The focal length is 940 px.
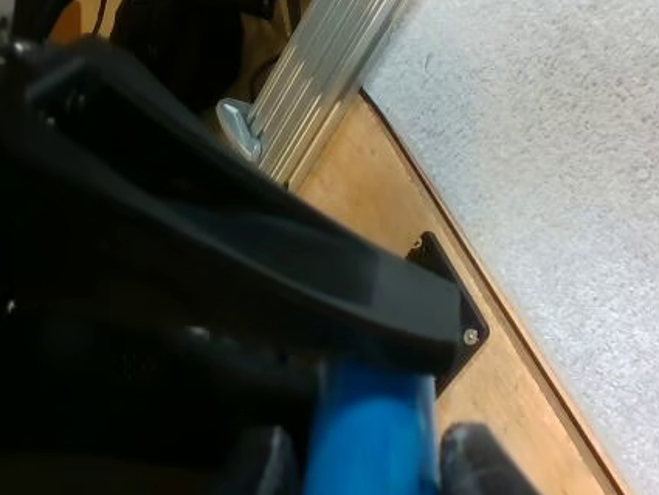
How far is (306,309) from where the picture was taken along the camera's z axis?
5.20 inches

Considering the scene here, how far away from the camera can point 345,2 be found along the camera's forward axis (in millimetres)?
601

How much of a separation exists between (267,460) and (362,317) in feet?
0.12

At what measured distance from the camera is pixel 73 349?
0.472 ft

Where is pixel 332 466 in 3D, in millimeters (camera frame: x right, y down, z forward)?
(0, 27, 118)

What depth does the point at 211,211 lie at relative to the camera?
150 millimetres

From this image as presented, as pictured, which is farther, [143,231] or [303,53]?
[303,53]

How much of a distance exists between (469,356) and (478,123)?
125mm

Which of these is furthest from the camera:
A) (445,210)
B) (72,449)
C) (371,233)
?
(371,233)

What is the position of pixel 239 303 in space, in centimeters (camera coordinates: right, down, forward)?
(-1.2, 0.8, 13.1)

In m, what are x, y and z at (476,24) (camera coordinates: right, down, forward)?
(0.082, -0.124, 0.523)

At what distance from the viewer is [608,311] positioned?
0.42m

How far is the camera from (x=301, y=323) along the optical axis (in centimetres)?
13.3

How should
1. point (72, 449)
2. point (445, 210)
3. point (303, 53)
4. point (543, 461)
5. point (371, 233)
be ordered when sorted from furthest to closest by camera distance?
point (303, 53)
point (371, 233)
point (445, 210)
point (543, 461)
point (72, 449)

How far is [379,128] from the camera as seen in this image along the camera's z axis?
0.58m

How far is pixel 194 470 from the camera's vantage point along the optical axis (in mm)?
150

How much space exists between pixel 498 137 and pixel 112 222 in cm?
39.1

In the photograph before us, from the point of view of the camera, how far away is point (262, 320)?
0.435ft

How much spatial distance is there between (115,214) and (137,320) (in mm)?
17

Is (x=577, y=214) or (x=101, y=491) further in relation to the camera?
(x=577, y=214)

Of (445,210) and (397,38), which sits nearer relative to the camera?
(445,210)

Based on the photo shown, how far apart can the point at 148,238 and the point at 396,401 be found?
0.131 feet
